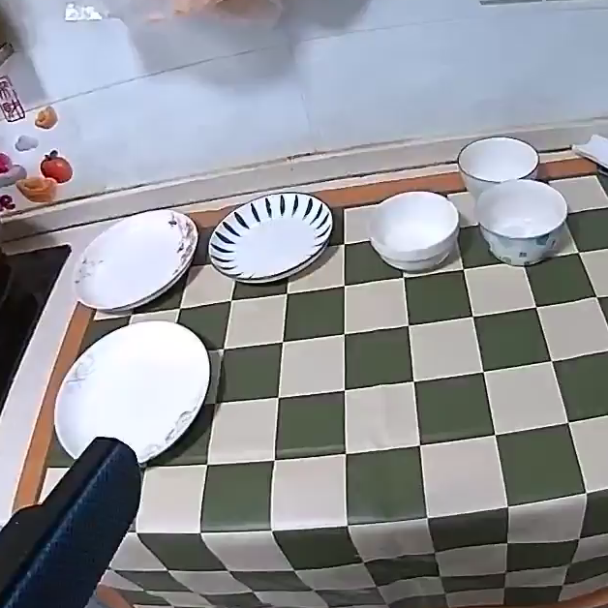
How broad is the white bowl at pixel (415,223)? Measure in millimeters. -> 111 millimeters
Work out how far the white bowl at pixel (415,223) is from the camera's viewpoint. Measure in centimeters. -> 75.6 centimeters
